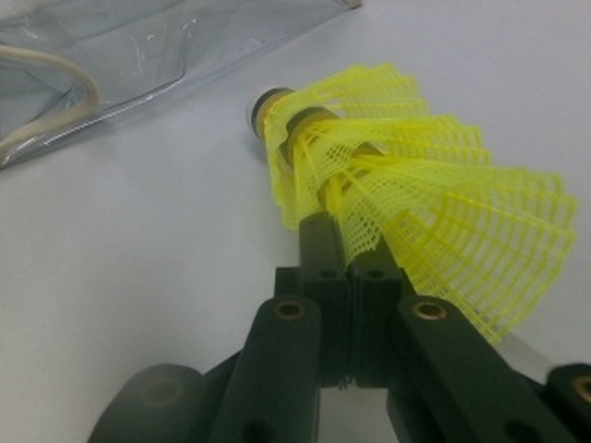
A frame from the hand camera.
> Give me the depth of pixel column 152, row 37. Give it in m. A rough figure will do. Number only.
0.28
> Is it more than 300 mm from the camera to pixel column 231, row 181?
no
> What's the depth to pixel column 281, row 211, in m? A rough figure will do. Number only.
0.17
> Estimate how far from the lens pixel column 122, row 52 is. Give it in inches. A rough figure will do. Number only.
11
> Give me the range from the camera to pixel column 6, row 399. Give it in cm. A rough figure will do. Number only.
13
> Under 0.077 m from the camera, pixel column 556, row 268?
no
